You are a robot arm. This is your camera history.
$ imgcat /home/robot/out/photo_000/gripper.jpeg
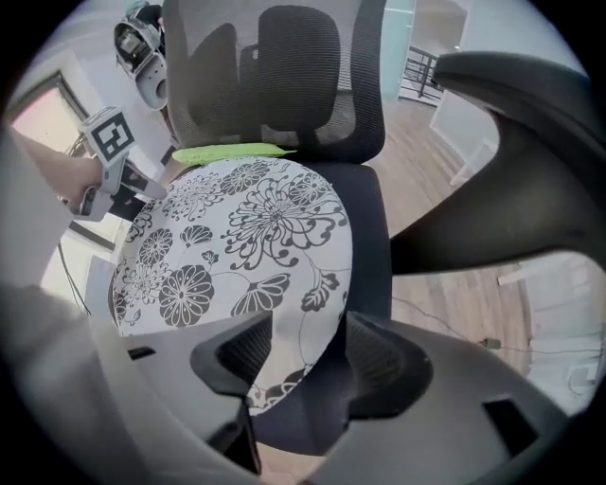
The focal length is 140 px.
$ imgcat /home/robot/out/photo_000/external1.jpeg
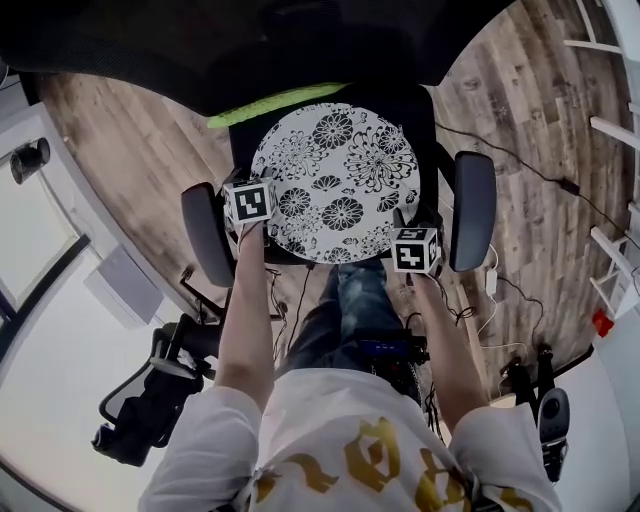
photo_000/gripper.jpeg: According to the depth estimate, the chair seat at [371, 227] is 170 mm from the camera.
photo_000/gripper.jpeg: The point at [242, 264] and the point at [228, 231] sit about 57 mm from each other.
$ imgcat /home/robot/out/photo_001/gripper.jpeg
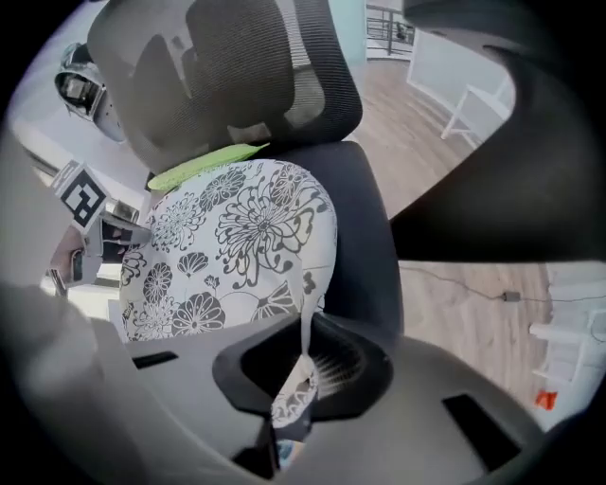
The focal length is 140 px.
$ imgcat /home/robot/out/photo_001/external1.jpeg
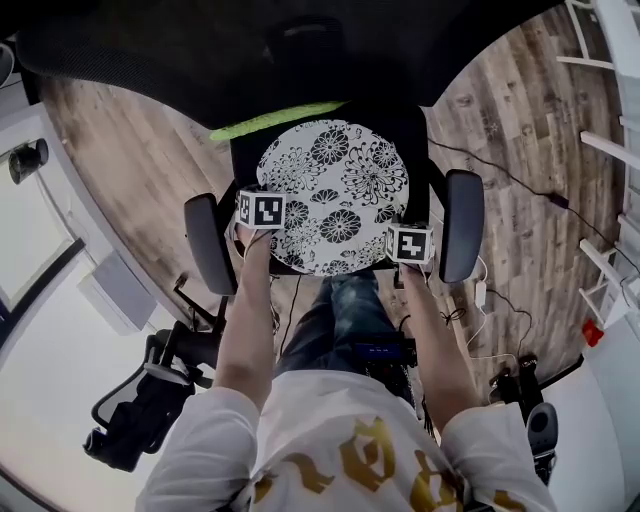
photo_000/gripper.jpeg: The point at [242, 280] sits 142 mm from the camera.
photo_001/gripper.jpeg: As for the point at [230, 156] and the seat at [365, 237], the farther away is the point at [230, 156].
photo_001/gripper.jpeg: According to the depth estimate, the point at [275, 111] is 178 mm from the camera.
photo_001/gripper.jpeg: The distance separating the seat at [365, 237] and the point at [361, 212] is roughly 30 mm.
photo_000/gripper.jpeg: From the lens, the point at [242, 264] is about 152 mm away.
